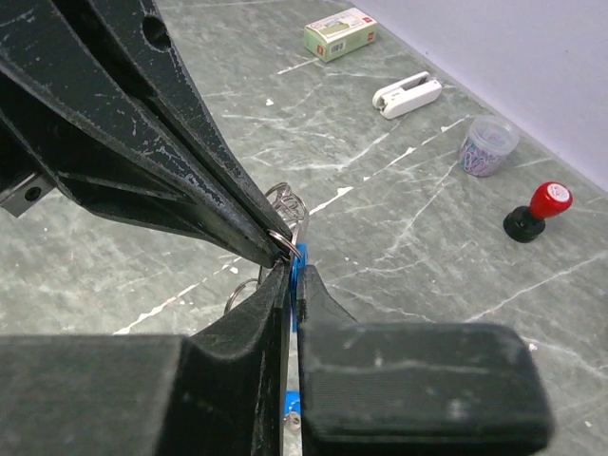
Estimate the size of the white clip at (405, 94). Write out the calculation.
Real size ≈ 10.1 cm
Edges: (376, 108), (437, 81)
Size in pixels = √((437 - 376)² + (108 - 81)²) = 67 px
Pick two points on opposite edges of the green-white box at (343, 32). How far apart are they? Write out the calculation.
Real size ≈ 12.1 cm
Edges: (306, 47), (375, 21)
Size in pixels = √((375 - 306)² + (47 - 21)²) = 74 px
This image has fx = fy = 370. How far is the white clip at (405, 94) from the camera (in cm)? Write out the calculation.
Distance = focal length · real size / size in pixels = 370 · 10.1 / 67 = 55.8 cm
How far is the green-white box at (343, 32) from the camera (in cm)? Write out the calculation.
Distance = focal length · real size / size in pixels = 370 · 12.1 / 74 = 60.5 cm
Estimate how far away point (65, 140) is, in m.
0.12
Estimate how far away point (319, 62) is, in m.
0.59
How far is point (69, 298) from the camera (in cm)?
36.2
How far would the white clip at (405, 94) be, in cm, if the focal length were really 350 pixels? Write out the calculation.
Distance = focal length · real size / size in pixels = 350 · 10.1 / 67 = 52.8 cm
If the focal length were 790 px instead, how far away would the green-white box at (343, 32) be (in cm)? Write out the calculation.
Distance = focal length · real size / size in pixels = 790 · 12.1 / 74 = 129.2 cm
